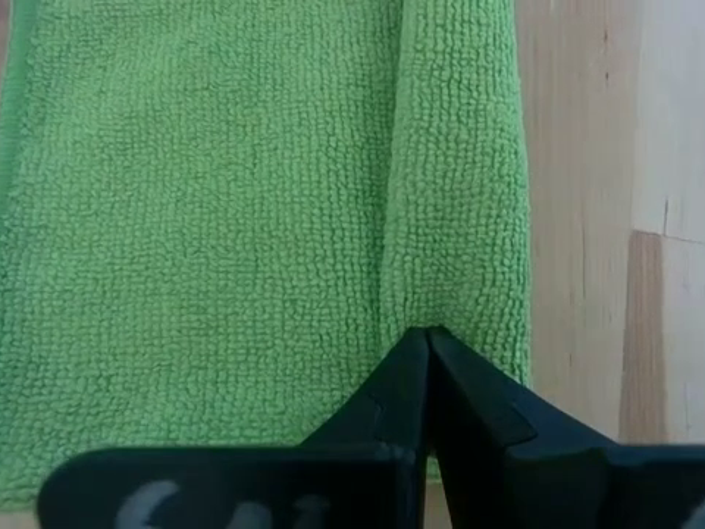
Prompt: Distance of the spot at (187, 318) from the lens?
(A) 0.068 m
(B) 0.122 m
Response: B

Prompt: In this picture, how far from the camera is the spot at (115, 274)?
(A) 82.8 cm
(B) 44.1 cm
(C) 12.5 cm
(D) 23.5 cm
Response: C

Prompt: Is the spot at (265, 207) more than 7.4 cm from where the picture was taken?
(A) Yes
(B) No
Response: A

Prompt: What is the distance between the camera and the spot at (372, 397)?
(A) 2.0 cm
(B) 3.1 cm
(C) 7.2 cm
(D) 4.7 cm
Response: C

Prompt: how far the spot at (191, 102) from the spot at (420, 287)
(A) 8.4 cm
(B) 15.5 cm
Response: A

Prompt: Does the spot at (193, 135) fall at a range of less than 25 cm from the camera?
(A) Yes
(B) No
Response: A

